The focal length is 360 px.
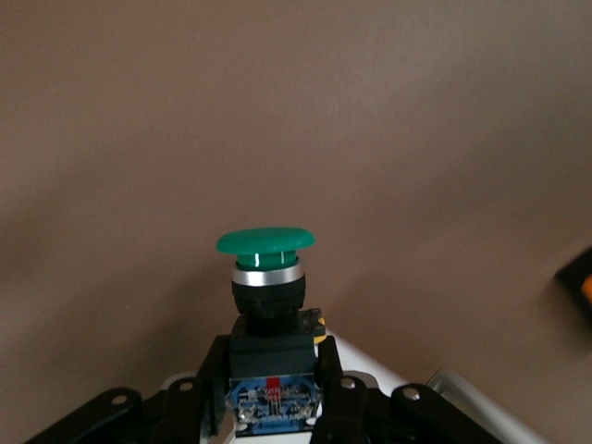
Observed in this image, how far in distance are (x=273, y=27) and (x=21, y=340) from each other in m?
0.354

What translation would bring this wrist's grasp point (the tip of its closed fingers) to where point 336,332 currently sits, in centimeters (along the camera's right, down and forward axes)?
(4.6, 4.2, 16.9)

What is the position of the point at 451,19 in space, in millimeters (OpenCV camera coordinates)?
(131, -173, 302)

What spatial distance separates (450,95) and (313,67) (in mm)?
122

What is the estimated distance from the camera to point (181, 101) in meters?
0.300

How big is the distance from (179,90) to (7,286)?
0.755 ft

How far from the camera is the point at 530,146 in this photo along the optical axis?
31.8cm

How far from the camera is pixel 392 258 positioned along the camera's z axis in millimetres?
326

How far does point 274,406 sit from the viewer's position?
13.6 centimetres

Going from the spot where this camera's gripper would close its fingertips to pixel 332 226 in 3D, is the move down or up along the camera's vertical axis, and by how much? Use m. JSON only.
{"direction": "up", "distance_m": 0.057}

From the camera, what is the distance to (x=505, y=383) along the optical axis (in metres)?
0.346

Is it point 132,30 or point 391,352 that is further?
point 391,352

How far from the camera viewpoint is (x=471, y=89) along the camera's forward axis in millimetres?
310

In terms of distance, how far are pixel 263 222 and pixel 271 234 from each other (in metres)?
0.176

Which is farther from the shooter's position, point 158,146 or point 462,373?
point 462,373

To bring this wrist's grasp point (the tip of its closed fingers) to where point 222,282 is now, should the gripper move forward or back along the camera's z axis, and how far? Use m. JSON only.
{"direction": "forward", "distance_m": 0.157}

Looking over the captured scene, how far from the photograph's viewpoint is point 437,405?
0.335 feet

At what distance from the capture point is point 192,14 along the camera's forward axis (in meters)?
0.292

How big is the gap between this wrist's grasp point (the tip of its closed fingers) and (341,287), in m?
0.171

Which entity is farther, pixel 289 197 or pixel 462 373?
pixel 462 373

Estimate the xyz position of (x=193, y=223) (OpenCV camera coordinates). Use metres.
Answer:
(-0.091, 0.000, 0.314)

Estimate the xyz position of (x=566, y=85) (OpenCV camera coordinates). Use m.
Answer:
(0.237, -0.122, 0.313)

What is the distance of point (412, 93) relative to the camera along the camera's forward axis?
0.308 m

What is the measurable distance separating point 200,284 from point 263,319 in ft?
0.647

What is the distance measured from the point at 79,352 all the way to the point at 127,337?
47mm
